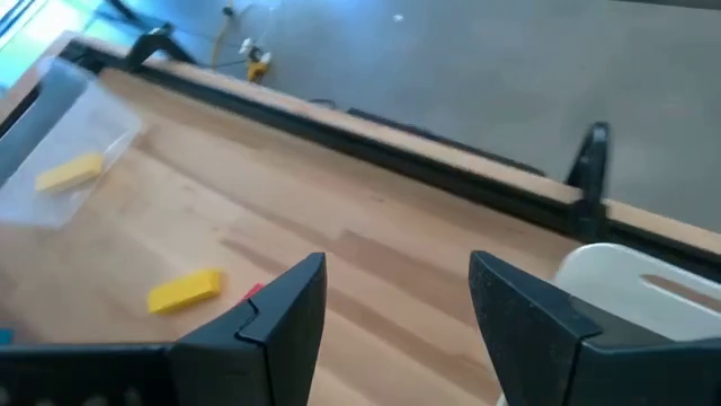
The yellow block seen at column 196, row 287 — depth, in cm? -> 35.6 cm.
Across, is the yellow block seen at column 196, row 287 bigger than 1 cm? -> Yes.
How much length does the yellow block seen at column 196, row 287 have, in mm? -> 77 mm.
